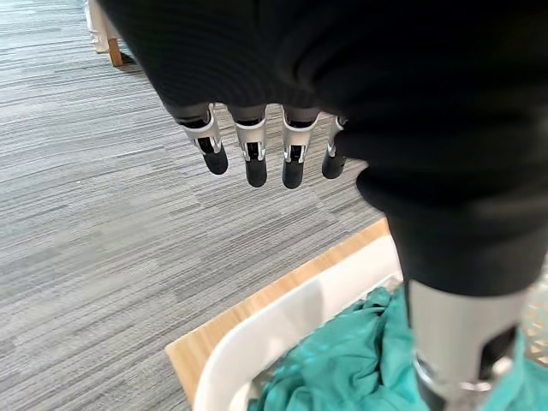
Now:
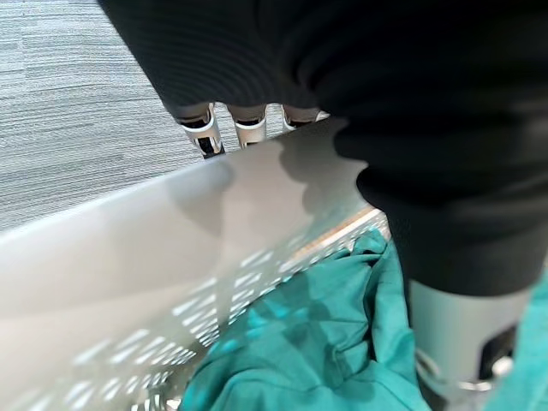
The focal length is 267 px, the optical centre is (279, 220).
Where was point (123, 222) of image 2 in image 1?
out of view
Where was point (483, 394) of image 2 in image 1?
on the gripper
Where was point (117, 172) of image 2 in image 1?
[97, 248]
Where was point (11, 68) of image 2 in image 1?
out of view
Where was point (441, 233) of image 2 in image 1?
on the gripper
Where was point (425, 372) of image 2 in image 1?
on the gripper
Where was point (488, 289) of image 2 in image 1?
on the gripper
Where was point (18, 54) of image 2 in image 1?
out of view
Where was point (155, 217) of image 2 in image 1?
out of view
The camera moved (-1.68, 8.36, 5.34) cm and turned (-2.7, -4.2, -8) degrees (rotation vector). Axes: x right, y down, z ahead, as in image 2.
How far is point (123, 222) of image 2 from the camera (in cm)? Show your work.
Same point in image 1: out of view, so can't triangulate
Depth ≈ 6.2 cm
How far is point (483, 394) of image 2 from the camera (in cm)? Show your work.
Same point in image 1: it moves with the camera, so can't triangulate
Depth ≈ 6.7 cm
